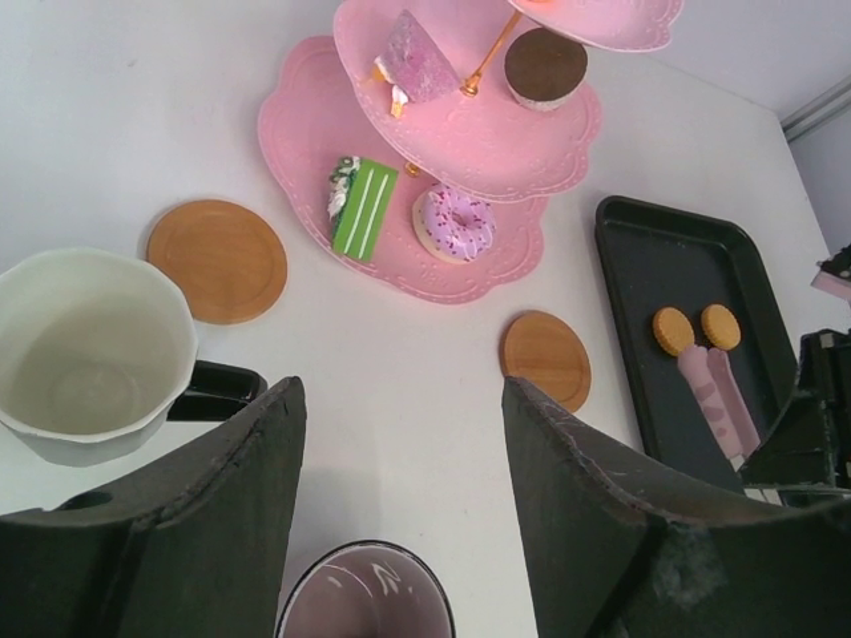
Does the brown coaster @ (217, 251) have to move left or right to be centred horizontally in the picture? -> right
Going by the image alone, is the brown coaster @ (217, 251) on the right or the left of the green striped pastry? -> left
